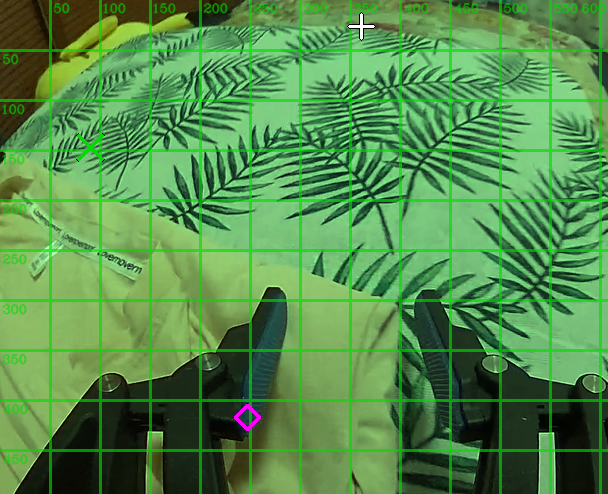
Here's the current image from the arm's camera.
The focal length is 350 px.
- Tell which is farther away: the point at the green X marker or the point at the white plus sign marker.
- Depth comparison of the point at the green X marker and the point at the white plus sign marker: the farther is the point at the white plus sign marker.
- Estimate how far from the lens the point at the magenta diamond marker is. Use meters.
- Measured from the camera, the point at the magenta diamond marker is 0.071 m away.
